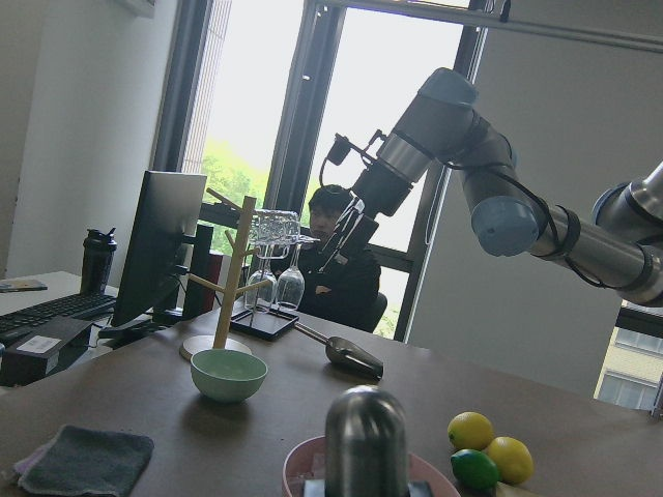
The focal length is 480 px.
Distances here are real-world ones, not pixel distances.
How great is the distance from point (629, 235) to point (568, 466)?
0.435 meters

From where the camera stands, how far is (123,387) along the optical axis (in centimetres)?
79.1

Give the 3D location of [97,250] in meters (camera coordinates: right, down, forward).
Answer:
(-0.724, -0.004, 1.488)

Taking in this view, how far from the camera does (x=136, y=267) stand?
3.205 feet

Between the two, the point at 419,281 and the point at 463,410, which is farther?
the point at 419,281

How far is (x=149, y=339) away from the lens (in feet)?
3.327

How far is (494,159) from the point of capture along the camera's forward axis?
71.7cm

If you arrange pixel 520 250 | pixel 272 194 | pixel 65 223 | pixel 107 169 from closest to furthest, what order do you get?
pixel 520 250 < pixel 272 194 < pixel 65 223 < pixel 107 169

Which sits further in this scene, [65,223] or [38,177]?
[65,223]

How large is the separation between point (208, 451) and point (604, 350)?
2.164 meters

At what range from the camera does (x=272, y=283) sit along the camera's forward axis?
123.1 centimetres

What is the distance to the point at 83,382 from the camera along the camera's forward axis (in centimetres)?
77.7

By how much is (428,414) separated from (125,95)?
8.159ft

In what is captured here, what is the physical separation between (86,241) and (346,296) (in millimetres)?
977

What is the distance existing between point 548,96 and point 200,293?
6.034ft

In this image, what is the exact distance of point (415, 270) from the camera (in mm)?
2813

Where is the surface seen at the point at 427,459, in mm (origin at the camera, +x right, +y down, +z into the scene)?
(155, 338, 783)

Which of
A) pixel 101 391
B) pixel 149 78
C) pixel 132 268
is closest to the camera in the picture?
pixel 101 391

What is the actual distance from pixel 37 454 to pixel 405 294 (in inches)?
94.92

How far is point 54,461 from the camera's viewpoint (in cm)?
56.3

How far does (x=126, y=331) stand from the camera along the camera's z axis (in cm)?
118.8

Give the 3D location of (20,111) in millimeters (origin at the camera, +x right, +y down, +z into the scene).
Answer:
(-1347, -606, 2071)

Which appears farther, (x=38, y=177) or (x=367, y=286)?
(x=38, y=177)
